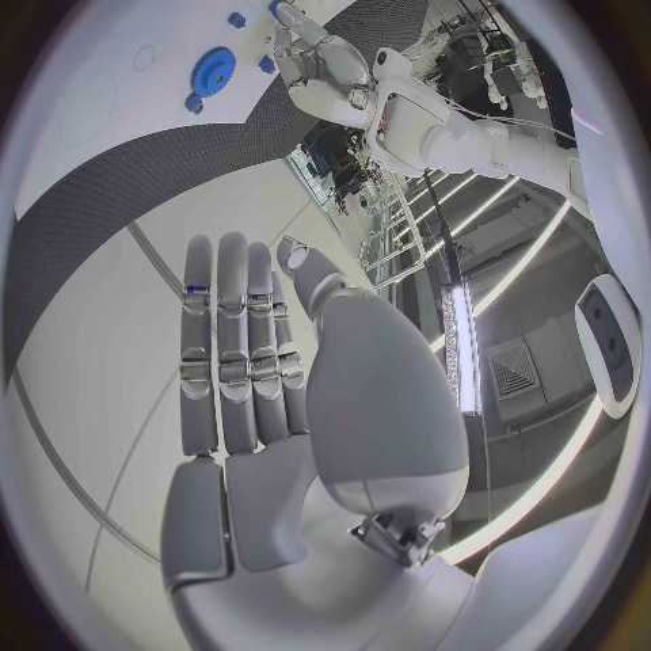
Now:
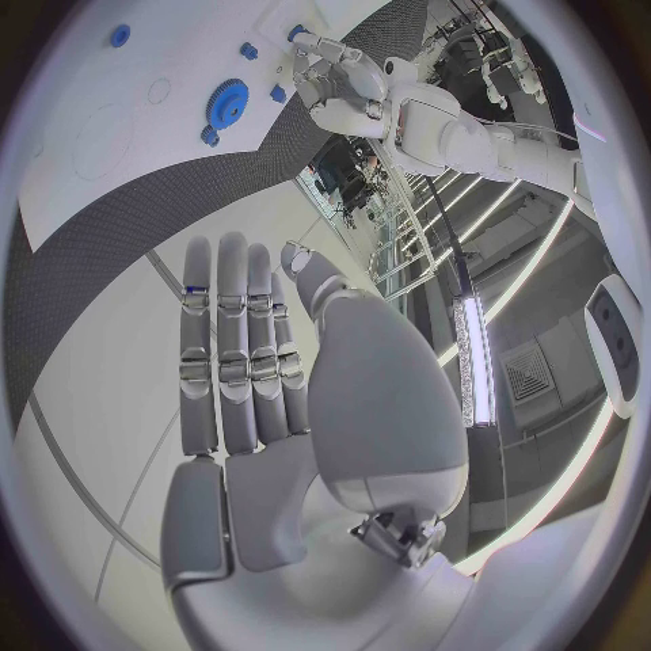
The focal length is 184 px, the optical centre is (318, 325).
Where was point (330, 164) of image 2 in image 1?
[324, 148]
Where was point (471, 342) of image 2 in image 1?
[458, 335]
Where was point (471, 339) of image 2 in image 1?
[458, 332]
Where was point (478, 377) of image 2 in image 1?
[464, 370]
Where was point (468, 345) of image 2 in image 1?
[455, 337]
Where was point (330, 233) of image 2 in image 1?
[321, 218]
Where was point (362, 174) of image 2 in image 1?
[357, 160]
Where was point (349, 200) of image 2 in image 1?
[341, 185]
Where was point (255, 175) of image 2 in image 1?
[243, 150]
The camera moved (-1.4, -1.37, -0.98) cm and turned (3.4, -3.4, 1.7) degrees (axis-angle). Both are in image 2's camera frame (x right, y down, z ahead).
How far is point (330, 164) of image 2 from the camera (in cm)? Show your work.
Match in image 1: (324, 148)
Lens distortion: too large to triangulate
Estimated depth ~ 161.6 cm
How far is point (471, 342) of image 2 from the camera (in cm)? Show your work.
Match in image 1: (458, 335)
Lens distortion: too large to triangulate
Estimated depth ~ 50.6 cm
